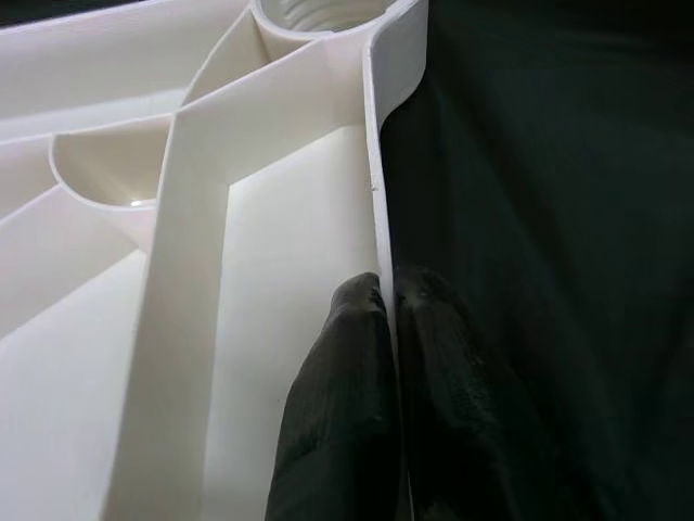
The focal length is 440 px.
the depth at the point at (301, 54)?
Answer: 122 millimetres.
Distance, the point at (301, 54) to the point at (214, 169)?
Answer: 46 millimetres.
Give me the depth of the point at (424, 131).
Answer: 142 millimetres.
What's the camera depth reading for the point at (583, 333)?
Answer: 102 millimetres.
how far away is the point at (280, 105) from the camera in this shot
Answer: 137 millimetres.
Depth ordering question: the point at (214, 169) in front of the point at (544, 325) relative to the camera?
Answer: No.
